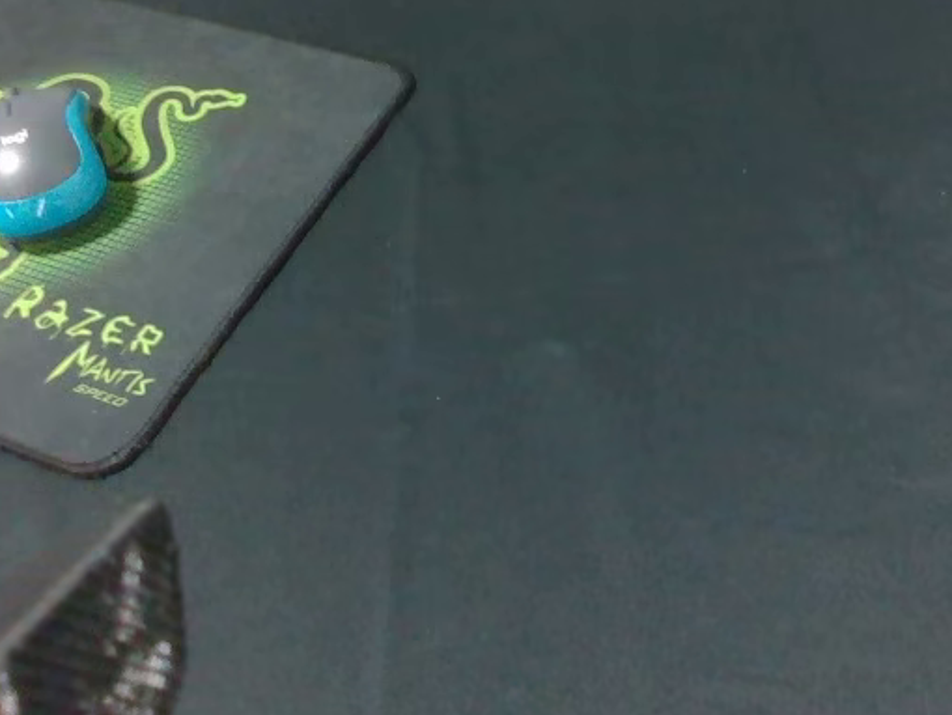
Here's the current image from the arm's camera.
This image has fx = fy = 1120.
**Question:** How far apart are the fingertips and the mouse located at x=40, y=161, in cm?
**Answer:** 43.3 cm

